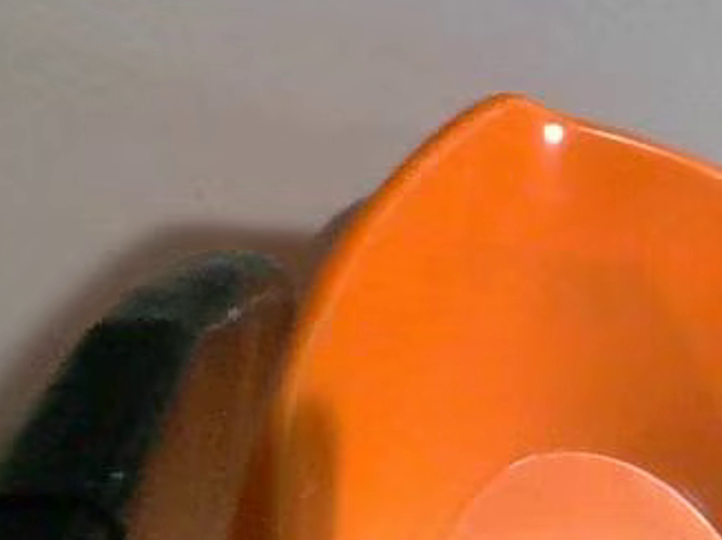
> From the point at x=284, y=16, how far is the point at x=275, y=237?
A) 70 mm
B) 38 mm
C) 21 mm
A
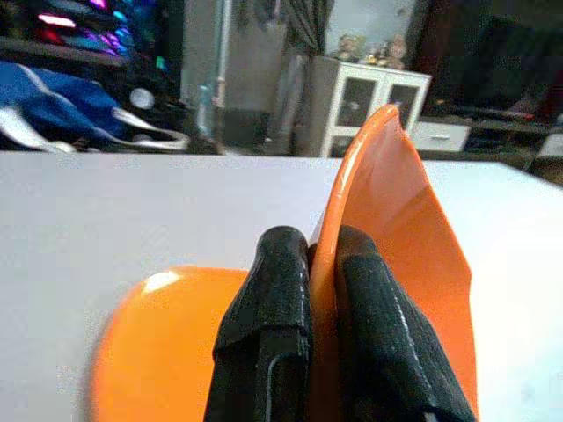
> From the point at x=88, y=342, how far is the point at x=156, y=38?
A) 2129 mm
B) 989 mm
B
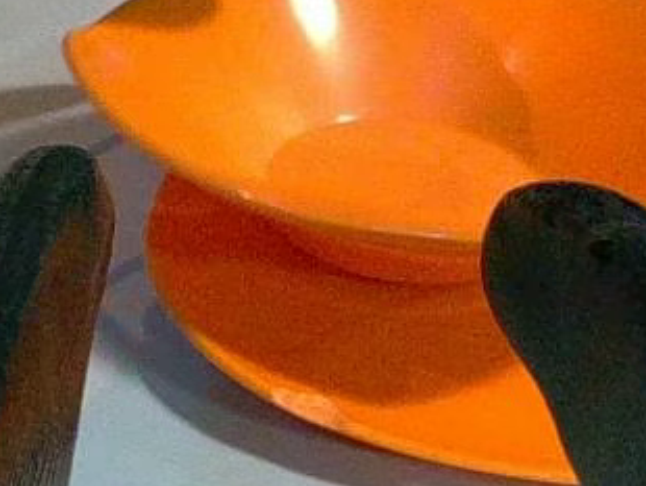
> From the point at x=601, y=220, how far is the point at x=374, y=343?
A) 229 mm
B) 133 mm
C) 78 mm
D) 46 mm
B
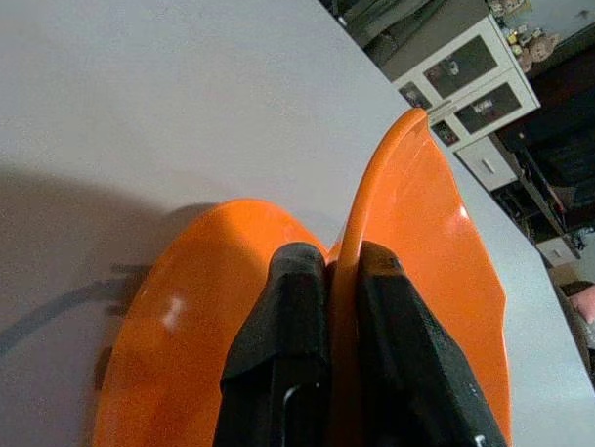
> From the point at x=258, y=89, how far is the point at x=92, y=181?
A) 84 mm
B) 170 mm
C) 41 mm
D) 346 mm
B
